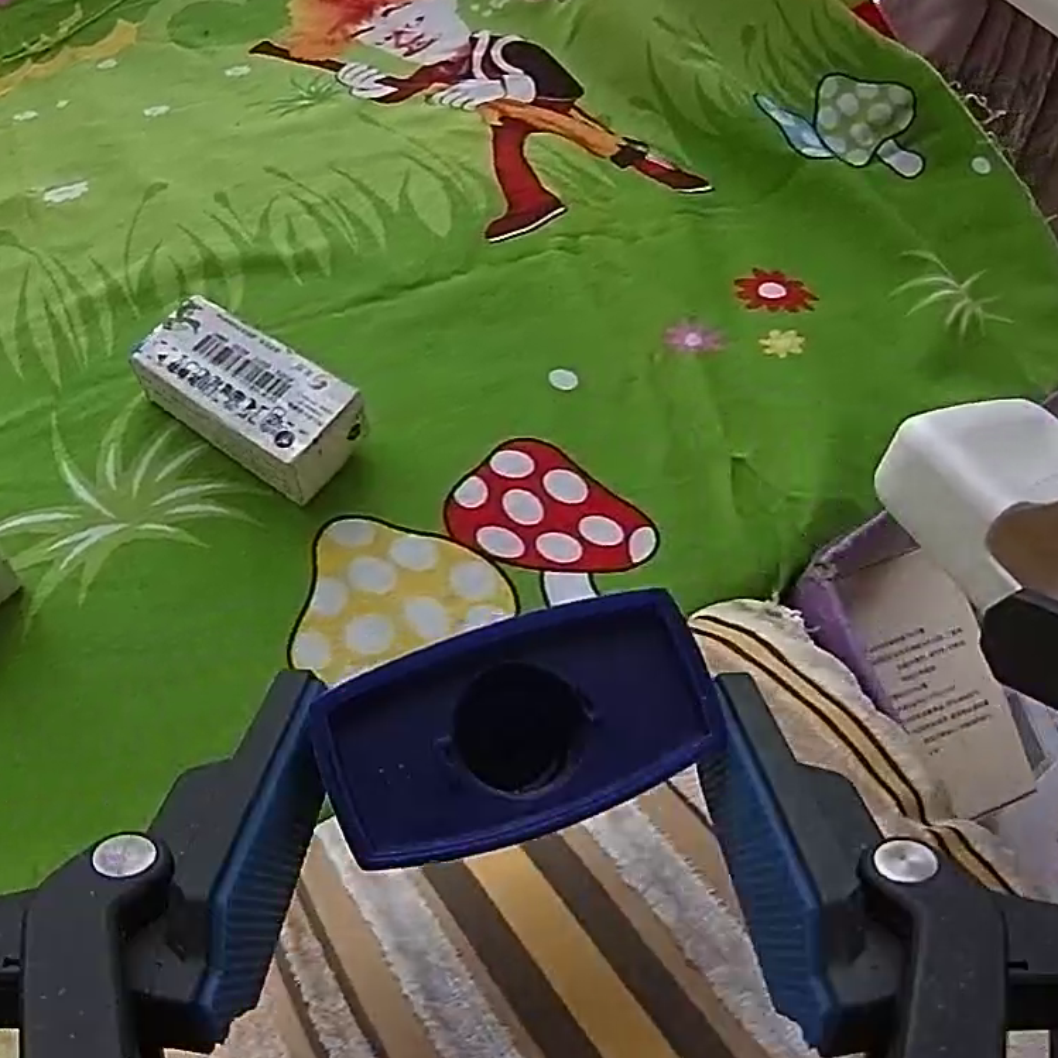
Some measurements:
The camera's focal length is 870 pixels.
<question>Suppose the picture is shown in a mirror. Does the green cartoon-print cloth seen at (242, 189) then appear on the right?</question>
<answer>Yes</answer>
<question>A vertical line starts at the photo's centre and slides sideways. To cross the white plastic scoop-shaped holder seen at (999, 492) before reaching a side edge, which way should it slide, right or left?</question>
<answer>Right</answer>
